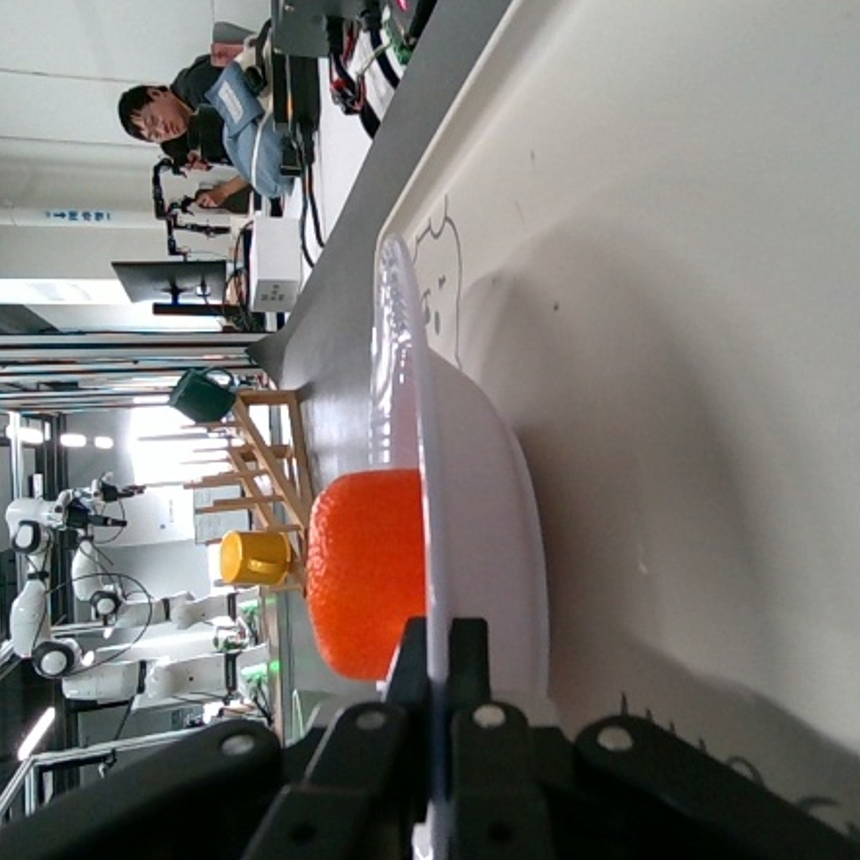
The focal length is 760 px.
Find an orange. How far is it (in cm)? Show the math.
Pixel: (369, 574)
Edge pixels: (362, 473), (369, 680)
Size in pixels = sqrt((369 - 362)^2 + (680 - 473)^2) = 207 px
Physical size: about 5.7 cm
Depth = focal length * physical size / size in pixels = 760 * 5.7 / 207 = 20.9 cm
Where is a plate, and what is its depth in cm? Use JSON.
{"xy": [484, 502], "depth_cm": 17.3}
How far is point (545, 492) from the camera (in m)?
0.218
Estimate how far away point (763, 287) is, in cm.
12.8
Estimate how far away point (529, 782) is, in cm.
9.5
